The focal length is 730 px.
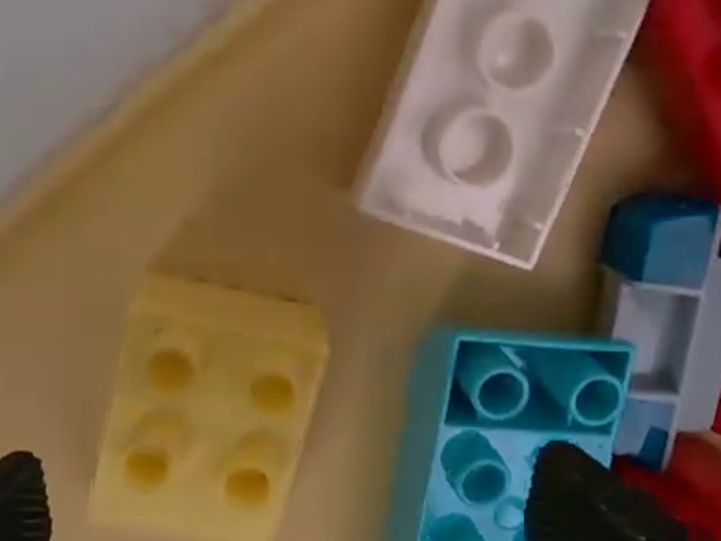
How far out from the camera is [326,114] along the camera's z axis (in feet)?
0.410

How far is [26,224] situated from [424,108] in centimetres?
7.1

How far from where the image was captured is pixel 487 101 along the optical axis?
0.118 metres

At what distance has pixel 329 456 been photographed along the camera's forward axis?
145 mm

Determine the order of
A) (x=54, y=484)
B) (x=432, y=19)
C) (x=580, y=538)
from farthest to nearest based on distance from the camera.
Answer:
(x=54, y=484), (x=432, y=19), (x=580, y=538)

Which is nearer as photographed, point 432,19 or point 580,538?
point 580,538

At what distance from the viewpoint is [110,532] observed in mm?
142

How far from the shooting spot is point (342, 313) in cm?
13.6

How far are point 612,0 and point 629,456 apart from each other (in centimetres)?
7.9

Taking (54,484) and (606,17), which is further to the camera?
(54,484)

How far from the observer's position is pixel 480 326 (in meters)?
0.141

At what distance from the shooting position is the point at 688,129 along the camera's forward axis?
0.127 m

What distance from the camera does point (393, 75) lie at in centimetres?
12.5

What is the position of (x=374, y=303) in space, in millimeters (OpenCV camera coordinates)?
(2, 6, 137)

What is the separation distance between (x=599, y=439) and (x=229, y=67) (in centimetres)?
8.8

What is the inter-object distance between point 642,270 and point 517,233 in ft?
0.076

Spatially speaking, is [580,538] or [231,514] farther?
[231,514]

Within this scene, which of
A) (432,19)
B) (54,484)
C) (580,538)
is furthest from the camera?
(54,484)

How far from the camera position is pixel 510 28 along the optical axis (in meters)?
0.115

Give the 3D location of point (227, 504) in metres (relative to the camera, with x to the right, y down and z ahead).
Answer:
(-0.022, 0.038, 0.119)

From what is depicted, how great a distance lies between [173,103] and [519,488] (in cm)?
8.8

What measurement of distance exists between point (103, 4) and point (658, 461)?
12.5 centimetres

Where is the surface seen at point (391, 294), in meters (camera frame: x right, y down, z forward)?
(0.005, 0.004, 0.137)
